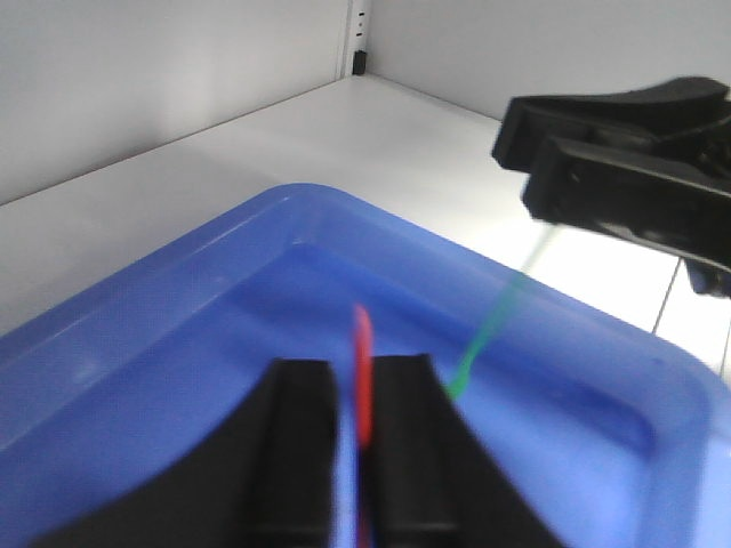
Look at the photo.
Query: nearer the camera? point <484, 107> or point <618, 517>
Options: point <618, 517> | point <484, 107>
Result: point <618, 517>
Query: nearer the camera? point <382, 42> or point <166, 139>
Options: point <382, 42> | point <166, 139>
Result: point <166, 139>
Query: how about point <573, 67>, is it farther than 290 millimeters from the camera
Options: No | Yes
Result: Yes
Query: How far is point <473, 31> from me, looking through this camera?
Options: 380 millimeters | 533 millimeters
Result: 533 millimeters
